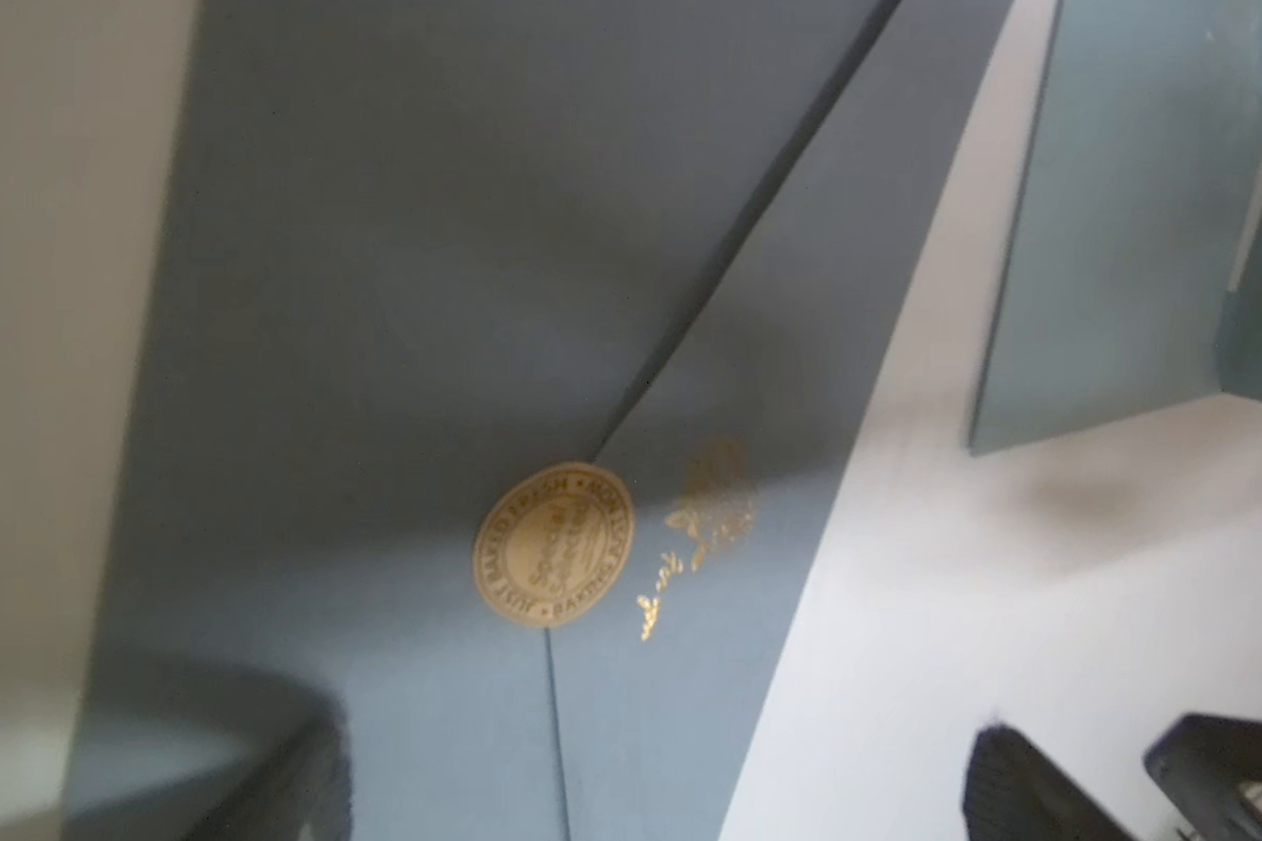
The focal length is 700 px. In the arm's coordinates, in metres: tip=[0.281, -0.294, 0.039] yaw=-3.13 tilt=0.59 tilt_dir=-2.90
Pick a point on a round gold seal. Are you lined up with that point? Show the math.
Round gold seal: at (555, 544)
Going straight down, the gripper lands at: (579, 656)
Offset right in the image ≈ -0.004 m
Offset up in the image ≈ 0.021 m
Image right, in the arm's axes = (cos(yaw), sin(yaw)) = (cos(-3.13), sin(-3.13)) = (-1.000, -0.012)
Image up, in the arm's axes = (-sin(yaw), cos(yaw)) = (0.012, -1.000)
Move = offset right × image right + offset up × image up = -0.004 × (-1.000, -0.012) + 0.021 × (0.012, -1.000) = (0.004, -0.021) m
Target = tip + move = (0.281, -0.294) + (0.004, -0.021) = (0.285, -0.315) m
Length of the move = √(0.004² + (-0.021)²) = 0.021 m
Lined up (within 0.02 m)? 0.021 ≥ 0.02, so no
